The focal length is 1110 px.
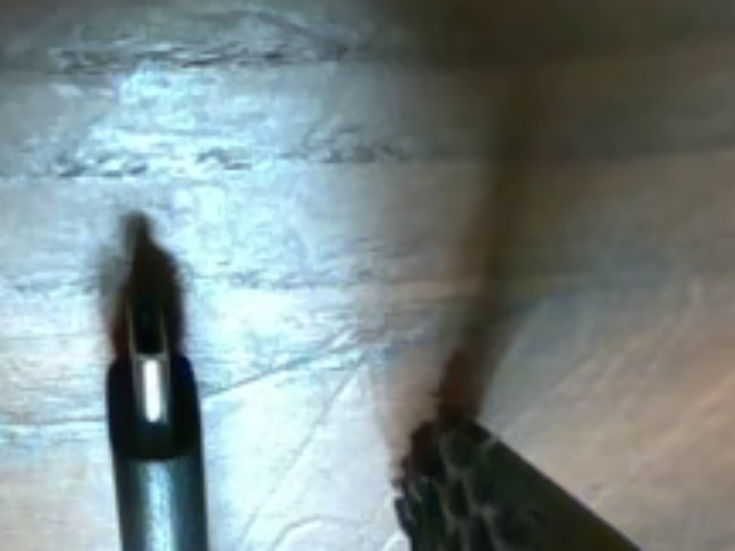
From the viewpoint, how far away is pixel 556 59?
2.78 inches

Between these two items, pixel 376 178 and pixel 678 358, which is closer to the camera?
pixel 376 178

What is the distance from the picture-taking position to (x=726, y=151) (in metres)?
0.079

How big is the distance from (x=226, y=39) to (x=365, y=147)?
1.3cm

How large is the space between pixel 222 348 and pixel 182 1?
0.033 m

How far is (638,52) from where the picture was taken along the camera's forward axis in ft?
0.235

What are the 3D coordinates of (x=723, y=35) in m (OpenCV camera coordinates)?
(0.021, -0.015, 0.072)

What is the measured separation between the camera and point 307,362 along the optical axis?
89mm

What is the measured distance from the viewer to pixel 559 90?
0.072m

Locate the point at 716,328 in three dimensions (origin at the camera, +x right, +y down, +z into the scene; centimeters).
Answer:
(2.6, 0.4, 9.4)

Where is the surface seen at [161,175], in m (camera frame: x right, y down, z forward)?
(-0.013, -0.006, 0.070)

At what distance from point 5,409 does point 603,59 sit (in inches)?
2.00

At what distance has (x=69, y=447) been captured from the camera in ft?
0.297

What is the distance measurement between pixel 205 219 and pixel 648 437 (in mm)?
49

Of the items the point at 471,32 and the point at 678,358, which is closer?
the point at 471,32

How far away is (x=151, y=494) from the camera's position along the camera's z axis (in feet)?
0.270

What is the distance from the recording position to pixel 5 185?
0.068 metres

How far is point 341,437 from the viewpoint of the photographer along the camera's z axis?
9.7 cm

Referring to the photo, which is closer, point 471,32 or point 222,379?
point 471,32

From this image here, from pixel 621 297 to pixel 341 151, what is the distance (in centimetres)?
2.7

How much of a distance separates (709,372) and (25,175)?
0.192ft
